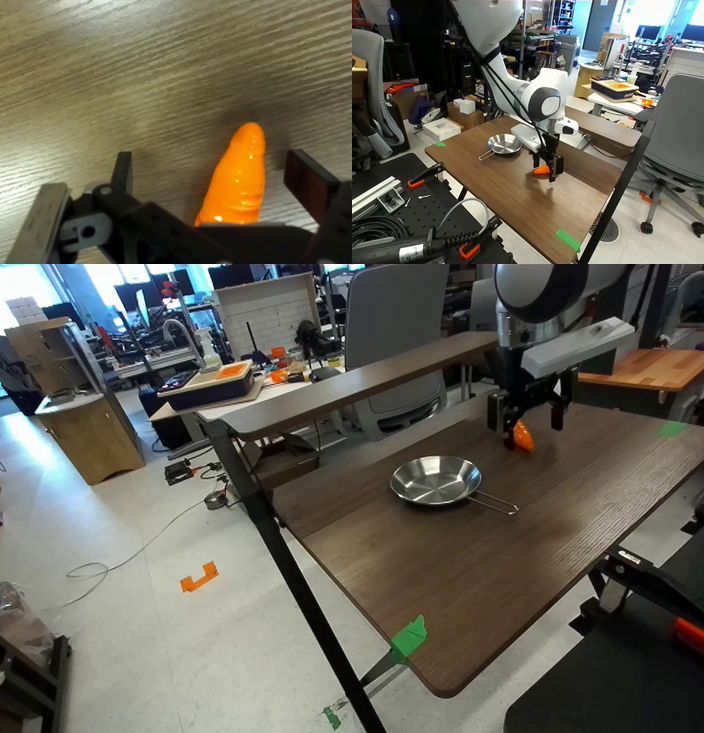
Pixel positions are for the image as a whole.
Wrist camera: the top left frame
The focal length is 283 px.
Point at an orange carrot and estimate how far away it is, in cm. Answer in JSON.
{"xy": [238, 181], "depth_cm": 15.1}
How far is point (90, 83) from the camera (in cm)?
16.7
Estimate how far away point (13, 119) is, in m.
0.182
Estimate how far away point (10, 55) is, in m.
0.167
